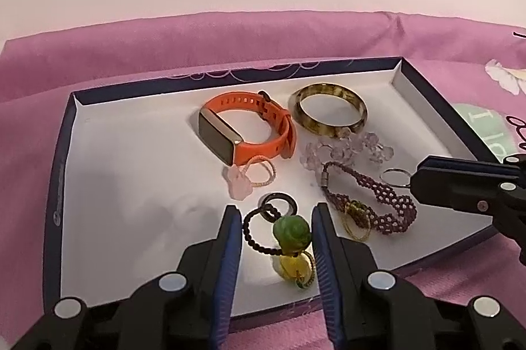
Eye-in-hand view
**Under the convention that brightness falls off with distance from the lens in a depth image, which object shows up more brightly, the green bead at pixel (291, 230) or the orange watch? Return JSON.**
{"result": "the green bead"}

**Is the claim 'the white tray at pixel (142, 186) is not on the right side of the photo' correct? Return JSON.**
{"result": "yes"}

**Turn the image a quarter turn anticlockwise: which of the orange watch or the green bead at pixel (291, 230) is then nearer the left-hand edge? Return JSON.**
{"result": "the orange watch"}

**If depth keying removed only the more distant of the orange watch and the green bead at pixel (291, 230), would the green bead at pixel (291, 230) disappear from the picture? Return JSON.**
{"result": "no"}

